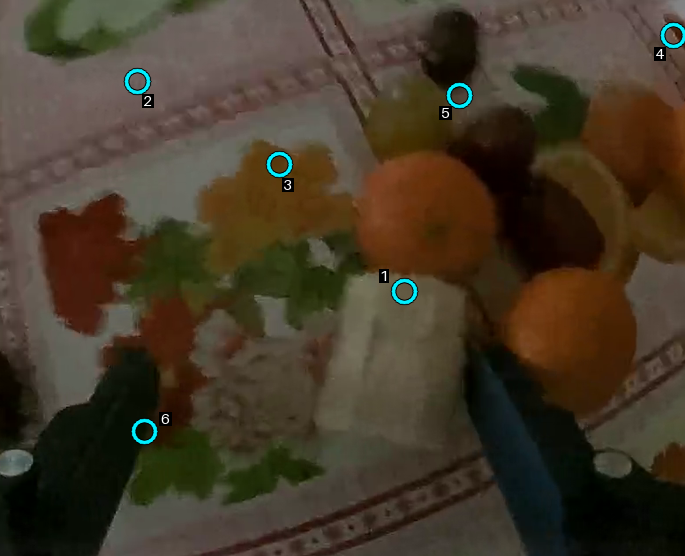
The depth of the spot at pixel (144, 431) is 10.0 cm.
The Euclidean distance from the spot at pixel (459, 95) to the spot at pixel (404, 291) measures 7.6 cm.
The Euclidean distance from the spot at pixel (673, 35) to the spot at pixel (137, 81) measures 20.4 cm.
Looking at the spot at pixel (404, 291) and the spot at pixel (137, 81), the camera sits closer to the spot at pixel (404, 291).
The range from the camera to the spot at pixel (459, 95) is 15.8 cm.
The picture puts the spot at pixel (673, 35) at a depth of 17.3 cm.
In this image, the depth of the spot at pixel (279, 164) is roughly 14.9 cm.
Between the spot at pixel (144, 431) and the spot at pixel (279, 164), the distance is 8.2 cm.
